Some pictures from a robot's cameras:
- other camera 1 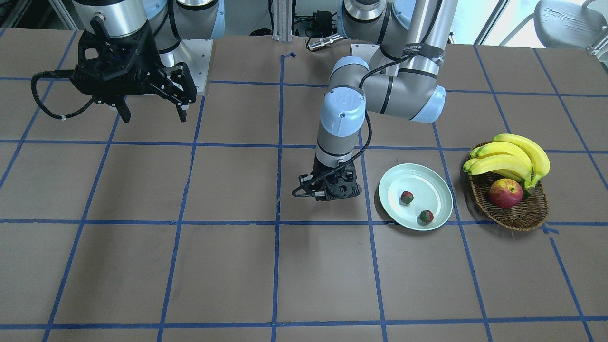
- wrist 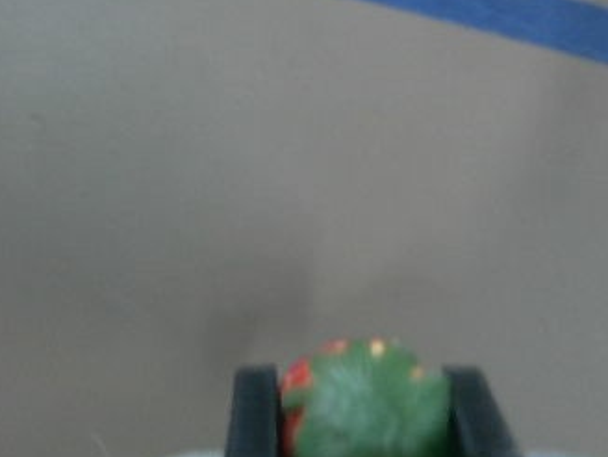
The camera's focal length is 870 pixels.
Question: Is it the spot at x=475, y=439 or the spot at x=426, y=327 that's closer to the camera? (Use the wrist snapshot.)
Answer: The spot at x=475, y=439 is nearer the lens.

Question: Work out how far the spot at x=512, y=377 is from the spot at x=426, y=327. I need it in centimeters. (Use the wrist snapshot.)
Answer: Best guess: 2.1 centimeters.

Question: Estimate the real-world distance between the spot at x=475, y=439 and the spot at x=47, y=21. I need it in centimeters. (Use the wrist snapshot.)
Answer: Close to 10.5 centimeters.

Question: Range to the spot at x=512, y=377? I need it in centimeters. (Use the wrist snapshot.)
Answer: The depth is 18.1 centimeters.

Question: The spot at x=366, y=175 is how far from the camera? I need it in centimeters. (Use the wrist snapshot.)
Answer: The camera is 16.9 centimeters from the spot at x=366, y=175.

